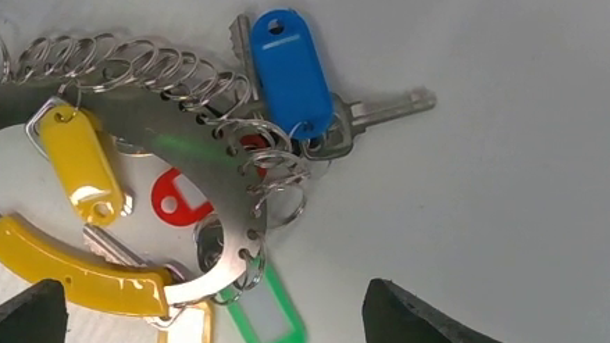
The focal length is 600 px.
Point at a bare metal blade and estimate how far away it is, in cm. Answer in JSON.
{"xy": [391, 106], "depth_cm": 22.2}
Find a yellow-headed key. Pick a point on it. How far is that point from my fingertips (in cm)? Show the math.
Where the fingertips would meet: at (213, 291), depth ~ 14.9 cm
Yellow-headed key: at (85, 168), depth ~ 22.5 cm
Forward = object depth - fingertip depth = 22.5 - 14.9 = 7.6 cm
Right of the fingertips ~ -4.9 cm
Down from the fingertips ~ -3.7 cm
Distance = sqrt(forward**2 + right**2 + down**2) = sqrt(7.6**2 + (-4.9)**2 + (-3.7)**2) = 9.8 cm
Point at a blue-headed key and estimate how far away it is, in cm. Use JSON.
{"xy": [291, 72], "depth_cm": 21.5}
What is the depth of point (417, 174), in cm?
22.3
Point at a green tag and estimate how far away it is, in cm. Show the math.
Location: (268, 327)
Edge pixels: (241, 334), (294, 307)
Apparent span = sqrt((294 - 241)**2 + (334 - 307)**2) = 59 px
True span ~ 2.3 cm
Depth = focal length * true span / apparent span = 600 * 2.3 / 59 = 23.4 cm
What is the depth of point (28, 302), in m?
0.121
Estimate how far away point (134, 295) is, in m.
0.229
